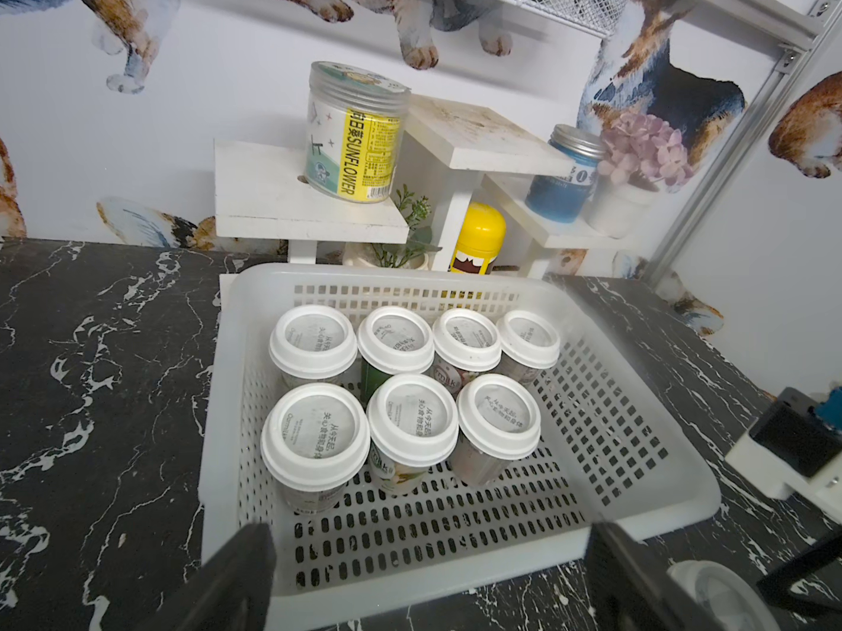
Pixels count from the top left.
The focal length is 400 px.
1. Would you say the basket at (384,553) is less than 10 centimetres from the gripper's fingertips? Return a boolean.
False
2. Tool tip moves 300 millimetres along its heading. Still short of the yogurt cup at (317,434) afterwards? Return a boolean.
False
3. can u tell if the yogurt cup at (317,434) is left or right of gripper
Left
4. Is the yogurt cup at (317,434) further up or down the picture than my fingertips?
Up
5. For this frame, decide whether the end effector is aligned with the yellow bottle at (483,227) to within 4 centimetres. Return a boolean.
False
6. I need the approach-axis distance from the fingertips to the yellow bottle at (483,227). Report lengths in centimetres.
40.6 centimetres
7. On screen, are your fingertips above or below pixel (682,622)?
Above
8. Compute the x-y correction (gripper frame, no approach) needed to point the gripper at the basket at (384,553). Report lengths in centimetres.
3.6 centimetres to the left; 19.0 centimetres down
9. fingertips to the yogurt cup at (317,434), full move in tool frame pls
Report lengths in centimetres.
7.8 centimetres to the left; 9.7 centimetres down; 14.3 centimetres forward
